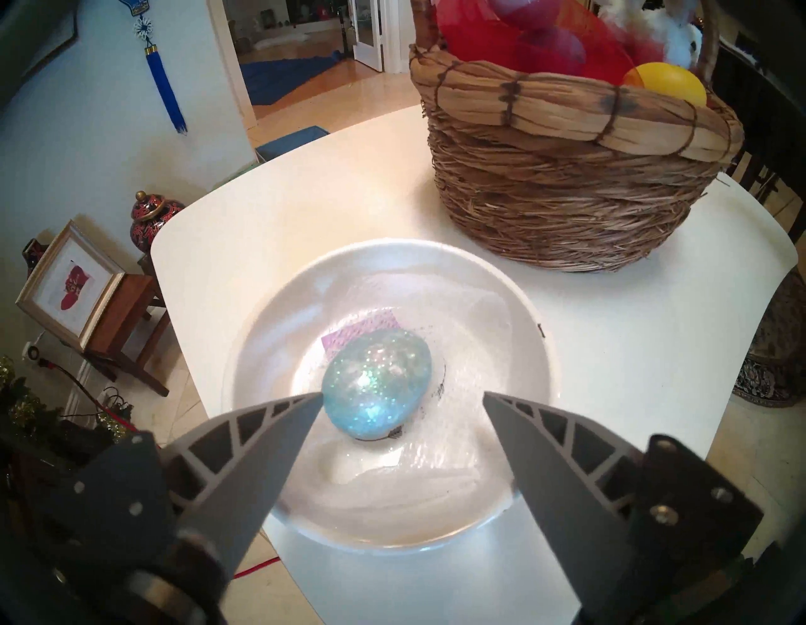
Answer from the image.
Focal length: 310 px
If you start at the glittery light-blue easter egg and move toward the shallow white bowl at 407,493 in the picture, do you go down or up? Down.
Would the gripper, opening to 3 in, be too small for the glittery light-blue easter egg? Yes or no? No.
